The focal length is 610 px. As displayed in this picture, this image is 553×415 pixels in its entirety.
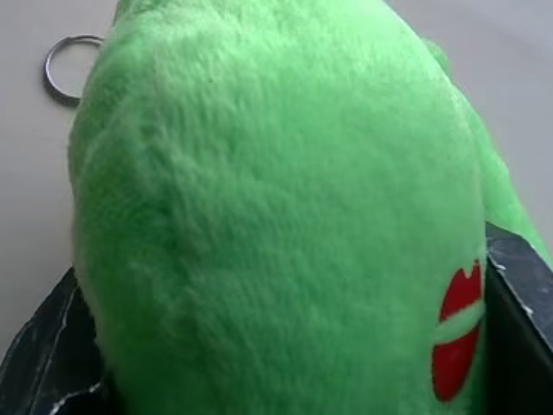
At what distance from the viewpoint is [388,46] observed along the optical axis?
0.221 feet

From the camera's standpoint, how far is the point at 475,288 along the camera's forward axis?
0.07m

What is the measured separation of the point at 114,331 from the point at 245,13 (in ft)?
0.12

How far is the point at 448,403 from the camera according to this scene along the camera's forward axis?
6.8cm

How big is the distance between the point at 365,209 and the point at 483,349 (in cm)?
2.4

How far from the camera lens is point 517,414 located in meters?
0.07

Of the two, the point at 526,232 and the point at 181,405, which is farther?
the point at 526,232

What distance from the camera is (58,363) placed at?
0.206 feet

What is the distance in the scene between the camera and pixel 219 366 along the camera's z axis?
56mm

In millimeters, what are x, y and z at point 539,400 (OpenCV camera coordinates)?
(27, 20, 65)

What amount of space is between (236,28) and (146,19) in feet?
0.04

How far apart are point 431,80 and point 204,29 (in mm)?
27

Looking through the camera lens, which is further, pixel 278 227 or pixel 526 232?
pixel 526 232

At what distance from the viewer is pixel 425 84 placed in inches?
2.66

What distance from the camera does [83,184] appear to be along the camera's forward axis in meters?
0.06

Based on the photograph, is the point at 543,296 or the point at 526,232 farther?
the point at 526,232

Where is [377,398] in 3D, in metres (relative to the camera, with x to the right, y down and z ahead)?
(0.010, 0.018, 0.061)

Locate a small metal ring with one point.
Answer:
(72, 66)
